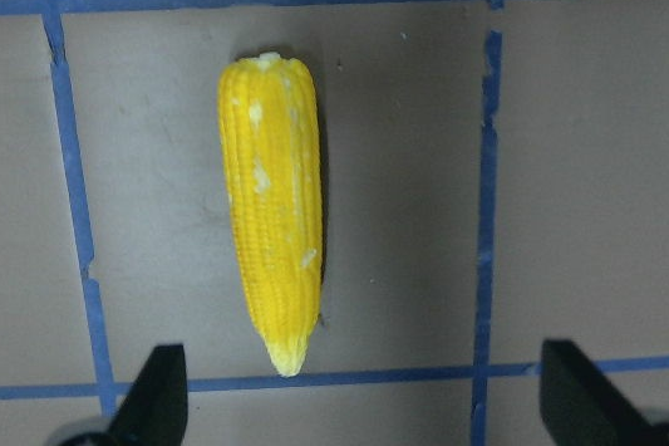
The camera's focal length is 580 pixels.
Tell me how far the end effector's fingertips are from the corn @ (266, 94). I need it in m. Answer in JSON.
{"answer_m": 0.146}
